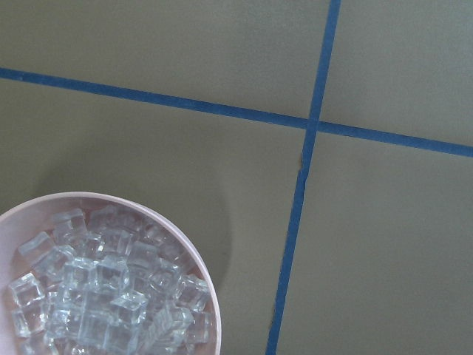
Q1. Check whether the width of the ice at (x=33, y=251) is under 4 centimeters. True or false?
A1. true

Q2. Work out how far the ice at (x=33, y=251) is from the camera's viewpoint. Measure in centimetres. A rough figure will do.
A2. 29 centimeters

Q3. The ice at (x=33, y=251) — real length? Measure in centimetres. A rough figure will do.
A3. 3 centimeters

